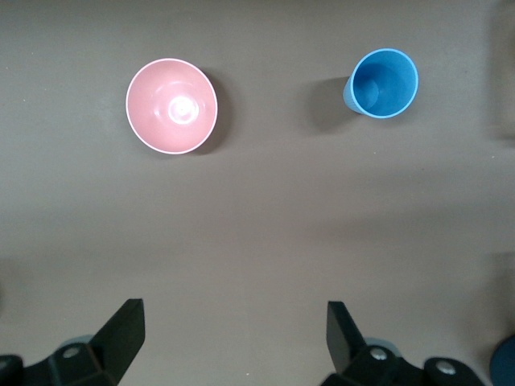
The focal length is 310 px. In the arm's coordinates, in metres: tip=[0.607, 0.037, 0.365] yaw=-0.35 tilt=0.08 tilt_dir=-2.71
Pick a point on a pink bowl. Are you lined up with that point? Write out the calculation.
Pink bowl: at (170, 104)
Where the gripper would land: (263, 192)
Error right in the picture ≈ -0.145 m
Error up in the picture ≈ 0.144 m
Picture right, in the arm's axes = (cos(yaw), sin(yaw)) = (cos(-0.35), sin(-0.35)) = (0.939, -0.343)
Picture up, in the arm's axes = (-sin(yaw), cos(yaw)) = (0.343, 0.939)
Move = error right × picture right + error up × picture up = -0.145 × (0.939, -0.343) + 0.144 × (0.343, 0.939) = (-0.087, 0.185) m
Target = tip + move = (0.607, 0.037) + (-0.087, 0.185) = (0.520, 0.222) m
Distance to move = √((-0.087)² + 0.185²) = 0.204 m
Lined up (within 0.02 m)? 0.204 ≥ 0.02, so no
